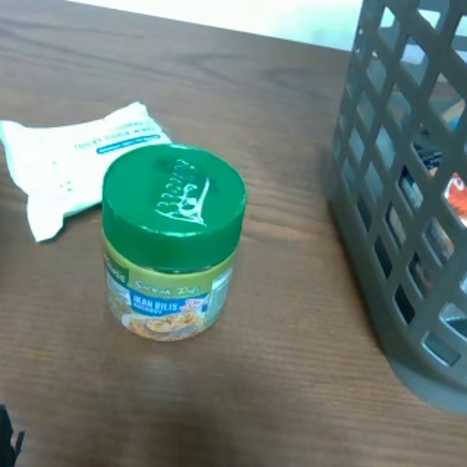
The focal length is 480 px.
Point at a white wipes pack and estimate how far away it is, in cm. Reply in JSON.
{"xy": [59, 158], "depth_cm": 28.8}
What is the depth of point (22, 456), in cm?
20.5
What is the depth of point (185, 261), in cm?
20.7
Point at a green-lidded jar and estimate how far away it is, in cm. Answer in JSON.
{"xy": [173, 188], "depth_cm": 21.5}
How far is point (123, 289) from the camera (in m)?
0.232
